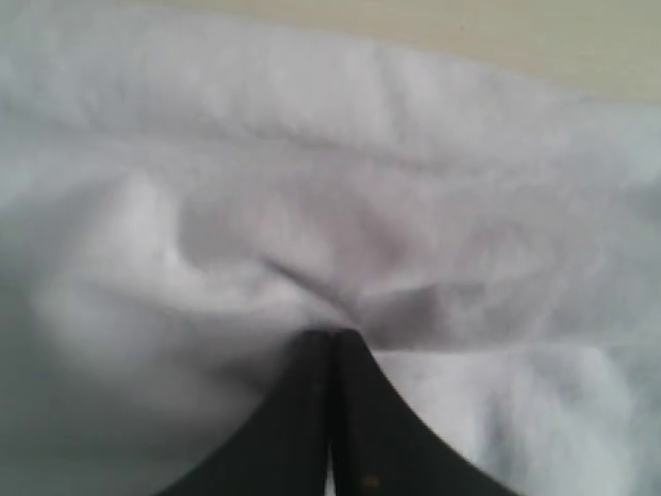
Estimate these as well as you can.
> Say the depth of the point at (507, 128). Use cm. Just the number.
12.4
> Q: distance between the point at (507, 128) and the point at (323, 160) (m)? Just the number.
0.045
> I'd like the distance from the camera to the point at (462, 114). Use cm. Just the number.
12.3
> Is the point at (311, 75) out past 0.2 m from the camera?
no
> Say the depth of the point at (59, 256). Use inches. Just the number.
4.1
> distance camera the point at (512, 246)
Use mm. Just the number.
128
